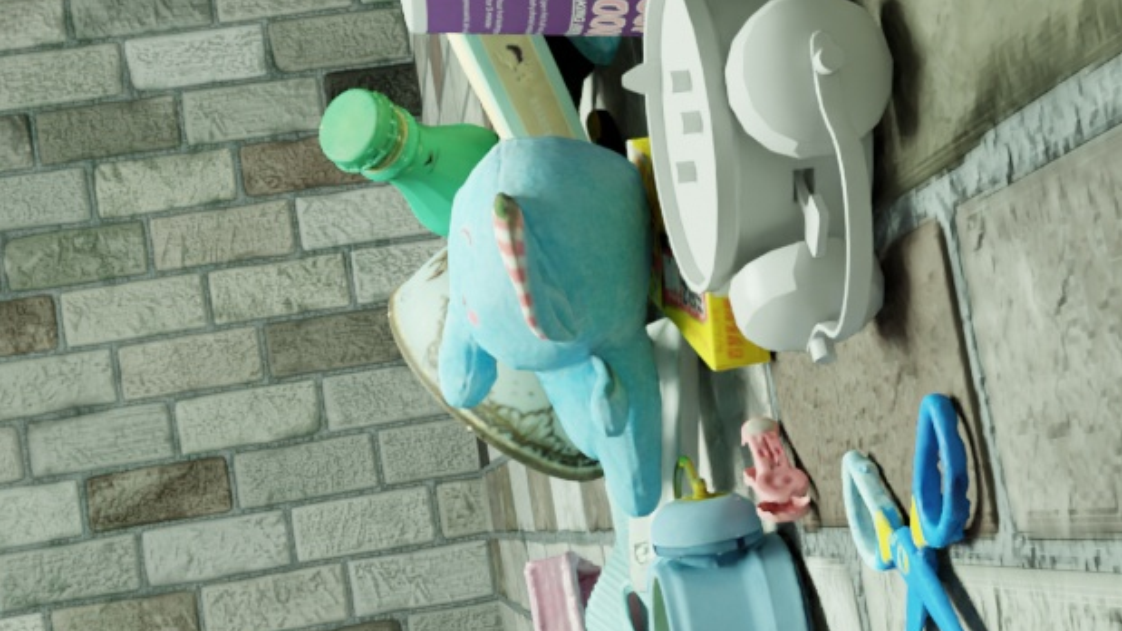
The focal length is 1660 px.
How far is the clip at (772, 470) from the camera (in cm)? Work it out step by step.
Opposite edges: (752, 417), (795, 522)
Real size across the view ≈ 4.6 cm
Size in the image = √((795 - 752)² + (522 - 417)²) = 113 px
Distance from the camera = focal length × real size / size in the image = 1660 × 4.6 / 113 = 67.6 cm
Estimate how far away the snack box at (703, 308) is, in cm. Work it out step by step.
Opposite edges: (630, 140), (759, 365)
Real size across the view ≈ 11.5 cm
Size in the image = √((759 - 630)² + (365 - 140)²) = 259 px
Distance from the camera = focal length × real size / size in the image = 1660 × 11.5 / 259 = 73.7 cm
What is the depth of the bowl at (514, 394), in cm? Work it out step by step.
Opposite edges: (419, 267), (580, 482)
Real size across the view ≈ 14.9 cm
Size in the image = √((580 - 419)² + (482 - 267)²) = 269 px
Distance from the camera = focal length × real size / size in the image = 1660 × 14.9 / 269 = 91.9 cm
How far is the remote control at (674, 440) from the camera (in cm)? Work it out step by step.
Opposite edges: (671, 322), (644, 596)
Real size across the view ≈ 13.5 cm
Size in the image = √((671 - 644)² + (596 - 322)²) = 275 px
Distance from the camera = focal length × real size / size in the image = 1660 × 13.5 / 275 = 81.5 cm
